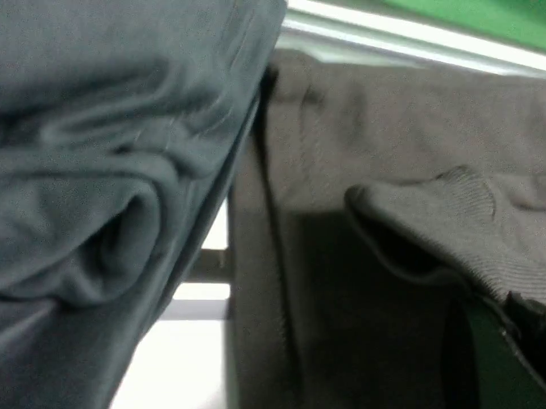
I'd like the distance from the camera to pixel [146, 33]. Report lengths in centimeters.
The distance between the lens and pixel [146, 33] is 12.9 centimeters.
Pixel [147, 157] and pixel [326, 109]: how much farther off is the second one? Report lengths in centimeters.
The front-to-back separation from pixel [147, 157] back to pixel [326, 109] is 7.3 centimeters.
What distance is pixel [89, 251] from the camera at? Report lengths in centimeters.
Pixel [89, 251] has a depth from the camera of 13.0 centimeters.
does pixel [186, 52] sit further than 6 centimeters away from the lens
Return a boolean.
True
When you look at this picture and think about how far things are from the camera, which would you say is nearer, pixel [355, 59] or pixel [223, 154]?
Comparing pixel [355, 59] with pixel [223, 154], the nearer to the camera is pixel [223, 154].
